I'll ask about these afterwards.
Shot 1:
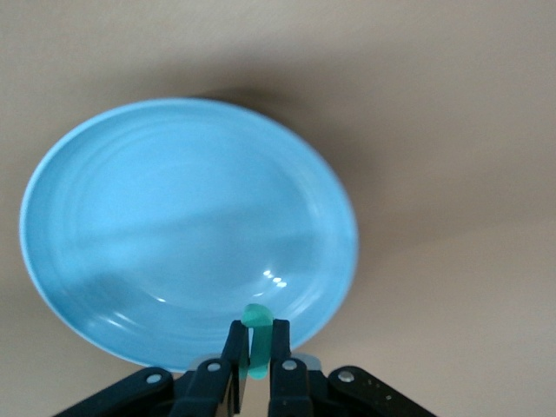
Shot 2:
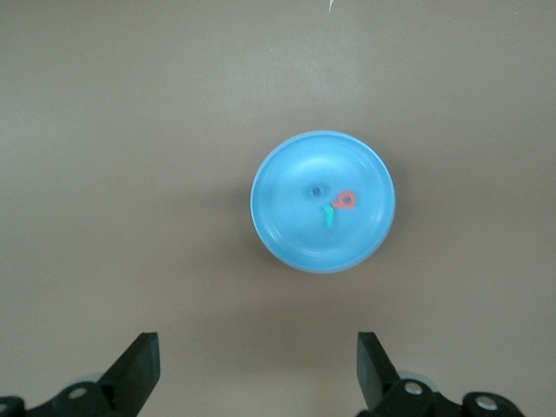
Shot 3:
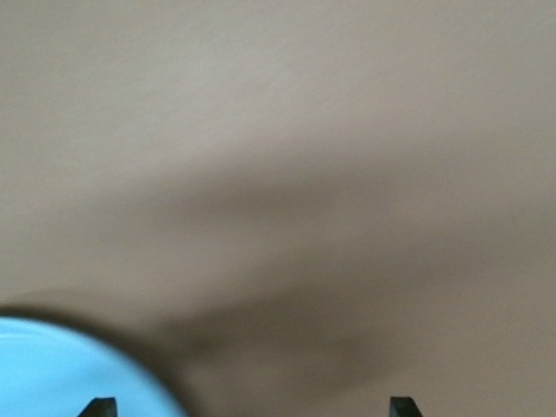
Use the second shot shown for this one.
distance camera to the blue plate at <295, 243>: 49.3 centimetres
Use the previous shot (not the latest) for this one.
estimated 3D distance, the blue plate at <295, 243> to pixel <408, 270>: 17.6 centimetres
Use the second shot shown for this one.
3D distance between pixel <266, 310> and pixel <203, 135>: 28.3 centimetres
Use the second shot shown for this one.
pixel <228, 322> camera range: 53.7 centimetres
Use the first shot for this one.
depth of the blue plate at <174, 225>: 21.7 centimetres
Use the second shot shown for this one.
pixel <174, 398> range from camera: 57.9 centimetres
